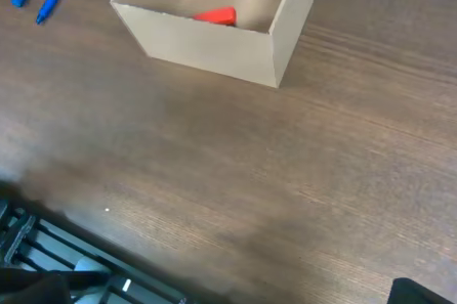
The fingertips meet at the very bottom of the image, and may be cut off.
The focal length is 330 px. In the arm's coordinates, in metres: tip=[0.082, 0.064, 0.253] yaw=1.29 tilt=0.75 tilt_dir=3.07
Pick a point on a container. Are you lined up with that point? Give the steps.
Container: at (204, 40)
Spot straight below the gripper: (281, 277)
Error right in the image ≈ -0.071 m
Error up in the image ≈ 0.253 m
Image right, in the arm's axes = (cos(yaw), sin(yaw)) = (cos(1.29), sin(1.29)) = (0.277, 0.961)
Image up, in the arm's axes = (-sin(yaw), cos(yaw)) = (-0.961, 0.277)
Move = error right × image right + error up × image up = -0.071 × (0.277, 0.961) + 0.253 × (-0.961, 0.277) = (-0.263, 0.002) m
New position = tip + move = (0.082, 0.064) + (-0.263, 0.002) = (-0.181, 0.066) m
Distance to move = √((-0.263)² + 0.002²) = 0.263 m
Lined up (within 0.02 m)? 0.263 ≥ 0.02, so no
